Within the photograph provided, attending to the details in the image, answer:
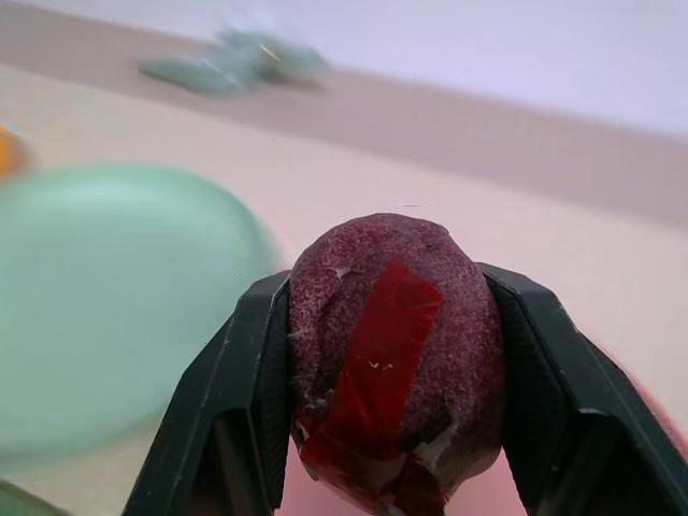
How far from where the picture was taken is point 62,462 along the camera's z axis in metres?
0.162

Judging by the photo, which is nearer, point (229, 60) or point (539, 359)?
point (539, 359)

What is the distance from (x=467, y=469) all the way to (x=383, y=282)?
33mm

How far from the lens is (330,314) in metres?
0.074

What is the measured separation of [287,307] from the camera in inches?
3.15

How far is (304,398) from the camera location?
0.233 ft

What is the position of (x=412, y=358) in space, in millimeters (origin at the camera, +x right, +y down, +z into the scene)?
(11, 15, 65)

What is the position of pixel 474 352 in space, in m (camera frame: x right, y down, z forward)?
(0.022, 0.015, 0.068)

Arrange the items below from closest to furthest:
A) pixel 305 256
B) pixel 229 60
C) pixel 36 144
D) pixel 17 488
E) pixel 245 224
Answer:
pixel 305 256 → pixel 17 488 → pixel 245 224 → pixel 36 144 → pixel 229 60

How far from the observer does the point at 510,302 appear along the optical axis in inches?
2.87

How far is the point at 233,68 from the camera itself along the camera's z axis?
0.450m

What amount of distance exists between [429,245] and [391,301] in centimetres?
1.7

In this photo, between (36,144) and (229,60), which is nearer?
(36,144)

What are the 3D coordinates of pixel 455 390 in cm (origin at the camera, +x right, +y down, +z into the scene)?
(1.8, 2.0, 6.5)

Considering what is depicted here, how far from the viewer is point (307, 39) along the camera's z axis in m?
0.511

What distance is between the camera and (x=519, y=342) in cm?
6.8

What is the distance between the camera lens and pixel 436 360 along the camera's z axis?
0.214 ft

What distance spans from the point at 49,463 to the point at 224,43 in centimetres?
43.4

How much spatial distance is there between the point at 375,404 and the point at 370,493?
16mm

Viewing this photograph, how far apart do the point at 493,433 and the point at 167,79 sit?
469 millimetres

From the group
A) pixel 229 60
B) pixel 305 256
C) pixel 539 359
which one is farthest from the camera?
pixel 229 60

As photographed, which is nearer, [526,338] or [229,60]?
[526,338]

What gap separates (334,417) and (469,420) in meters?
0.021
